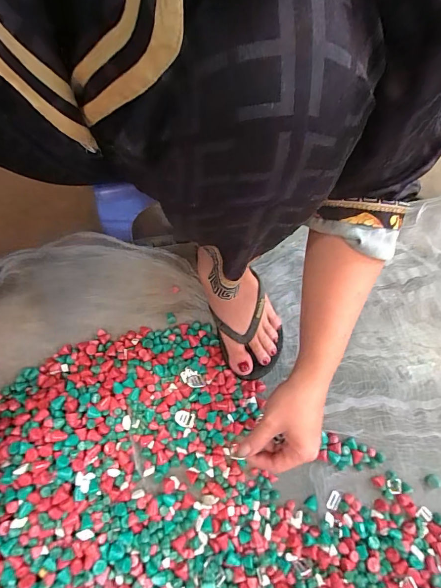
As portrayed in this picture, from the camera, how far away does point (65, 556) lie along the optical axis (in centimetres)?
35.5

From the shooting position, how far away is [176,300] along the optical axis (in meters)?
0.522

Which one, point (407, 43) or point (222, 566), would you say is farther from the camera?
point (222, 566)

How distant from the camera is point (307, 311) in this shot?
36.3 cm

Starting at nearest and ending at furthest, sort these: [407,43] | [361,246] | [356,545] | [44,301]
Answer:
[407,43]
[361,246]
[356,545]
[44,301]

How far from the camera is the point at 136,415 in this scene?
0.434 meters

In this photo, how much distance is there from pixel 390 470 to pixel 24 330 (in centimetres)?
53.1

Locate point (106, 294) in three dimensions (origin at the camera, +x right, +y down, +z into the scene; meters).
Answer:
(-0.174, 0.001, 0.511)

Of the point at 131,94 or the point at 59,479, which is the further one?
the point at 59,479

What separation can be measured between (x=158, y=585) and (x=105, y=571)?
6.1 cm

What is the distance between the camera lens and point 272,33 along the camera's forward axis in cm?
14.3

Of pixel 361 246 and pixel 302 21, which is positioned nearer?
pixel 302 21

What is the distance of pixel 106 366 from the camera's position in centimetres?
44.9

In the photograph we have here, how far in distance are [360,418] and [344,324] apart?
0.192m

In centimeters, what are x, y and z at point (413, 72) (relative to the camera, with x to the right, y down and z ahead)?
(9.8, -11.3, 17.6)

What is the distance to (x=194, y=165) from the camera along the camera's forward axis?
0.198m

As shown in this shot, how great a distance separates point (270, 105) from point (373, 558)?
478 millimetres

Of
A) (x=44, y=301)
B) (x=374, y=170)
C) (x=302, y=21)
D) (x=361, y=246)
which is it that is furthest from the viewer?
(x=44, y=301)

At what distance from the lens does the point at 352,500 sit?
0.424m

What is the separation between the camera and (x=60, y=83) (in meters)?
0.183

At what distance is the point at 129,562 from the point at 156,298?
32.6cm

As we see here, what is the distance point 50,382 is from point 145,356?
12.7 centimetres

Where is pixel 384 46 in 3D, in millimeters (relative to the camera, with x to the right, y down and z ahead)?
(81, -122, 171)
